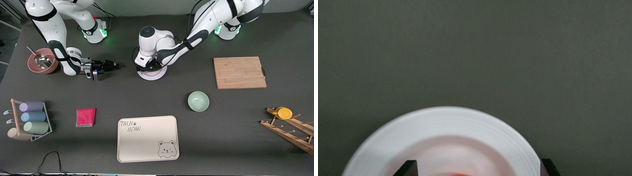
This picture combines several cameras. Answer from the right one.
Input: In this picture, how far from the camera is the plate at [454, 119], in mm? A rough figure will do. Answer in JSON.
Output: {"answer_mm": 220}
Input: Operator question: is the plate at [454, 119] to the gripper's left in this view? Answer in JSON.
Output: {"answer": true}
Input: Point the gripper at the plate at [454, 119]: going by the camera picture, up or down? Answer in JSON.
Output: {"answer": "up"}
